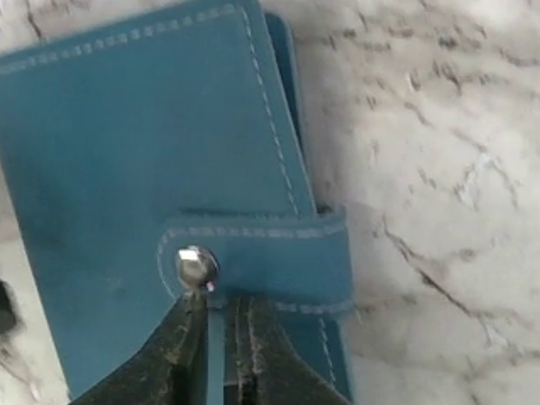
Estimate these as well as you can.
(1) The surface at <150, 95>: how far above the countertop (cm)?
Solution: 1.8 cm
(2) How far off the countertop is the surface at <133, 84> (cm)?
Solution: 1.7 cm
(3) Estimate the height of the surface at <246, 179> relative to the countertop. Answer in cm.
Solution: 1.8 cm
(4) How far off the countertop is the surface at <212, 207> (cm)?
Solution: 1.7 cm
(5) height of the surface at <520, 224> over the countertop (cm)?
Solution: 0.0 cm
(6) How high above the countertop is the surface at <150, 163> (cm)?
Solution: 1.7 cm
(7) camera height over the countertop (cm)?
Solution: 14.5 cm
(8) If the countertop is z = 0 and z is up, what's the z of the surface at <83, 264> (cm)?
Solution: 1.6 cm
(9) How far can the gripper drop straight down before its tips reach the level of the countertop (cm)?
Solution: 2.4 cm
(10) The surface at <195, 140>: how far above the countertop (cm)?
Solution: 1.8 cm
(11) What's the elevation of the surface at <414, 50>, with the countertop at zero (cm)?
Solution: 0.0 cm
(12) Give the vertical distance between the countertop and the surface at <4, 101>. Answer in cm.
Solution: 1.6 cm
